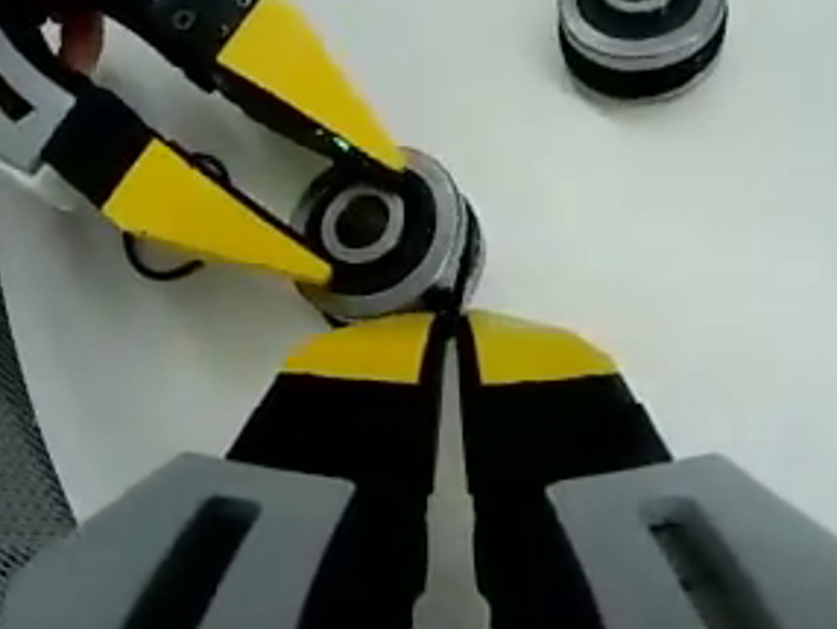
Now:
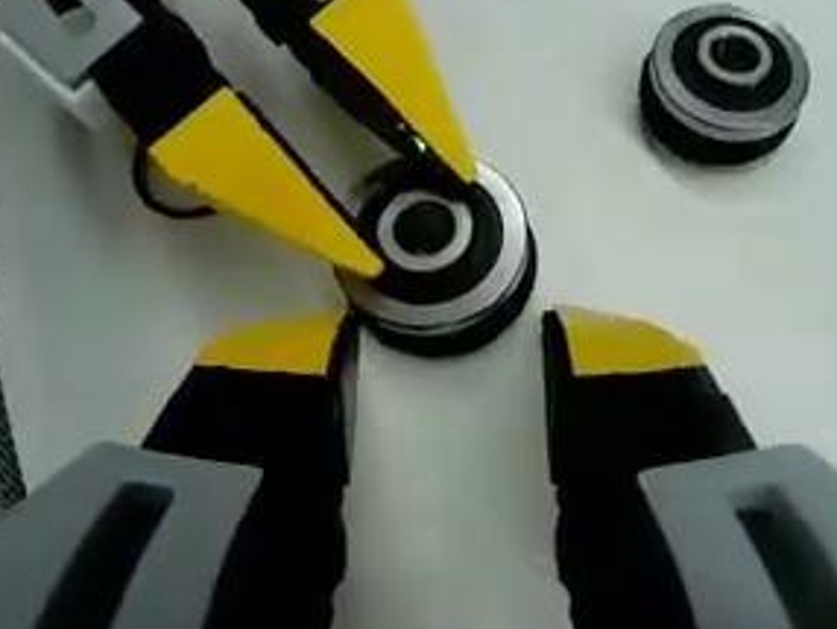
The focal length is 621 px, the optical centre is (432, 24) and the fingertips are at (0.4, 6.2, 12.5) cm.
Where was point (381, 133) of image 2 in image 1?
[309, 144]
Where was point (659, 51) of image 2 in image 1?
out of view
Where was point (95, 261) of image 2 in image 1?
[108, 338]
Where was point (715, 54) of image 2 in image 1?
out of view
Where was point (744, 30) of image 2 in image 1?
out of view
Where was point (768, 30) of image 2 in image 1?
out of view
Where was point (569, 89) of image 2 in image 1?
[493, 54]
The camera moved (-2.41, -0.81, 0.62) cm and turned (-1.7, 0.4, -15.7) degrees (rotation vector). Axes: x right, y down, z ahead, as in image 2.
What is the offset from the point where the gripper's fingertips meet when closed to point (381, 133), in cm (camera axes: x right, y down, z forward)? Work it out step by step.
In image 1: (309, 144)
Lens distortion: small
Without the rotation = (309, 144) rotated by (1.7, -0.4, 15.7) degrees = (280, 87)
Shift in x = 280 - 381 = -101 px
Pixels from centre = 280 - 432 = -152 px
Depth = (focal length × move right - pixels from centre × move ahead) / shift = (621 × (-2.41) - (-152) × 0.62) / (-101) = (-1496.61 - (-94.24)) / (-101) = -1402.37 / (-101) = 13.9 cm
Right of the camera = (x - centre x) × depth / focal length = (381 - 432) × 13.9 / 621 = -1.1 cm
Down from the camera = (y - centre y) × depth / focal length = (133 - 24) × 13.9 / 621 = 2.4 cm
From the fingertips = (right, down, depth) - fingertips = (-1.1, 2.4, 13.9) - (0.4, 6.2, 12.5) = (-1.5, -3.8, 1.4) cm
Would closing now pinch that exact spot? no
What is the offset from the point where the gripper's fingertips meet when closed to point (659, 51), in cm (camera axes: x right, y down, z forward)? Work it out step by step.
In image 1: out of view, so can't triangulate
Depth by eye ≈ 14.4 cm
Right of the camera ≈ 5.5 cm
Down from the camera ≈ 0.6 cm
From the fingertips = (right, down, depth) - fingertips = (5.5, 0.6, 14.4) - (0.4, 6.2, 12.5) = (5.1, -5.6, 1.9) cm
Would closing now pinch that exact spot? no
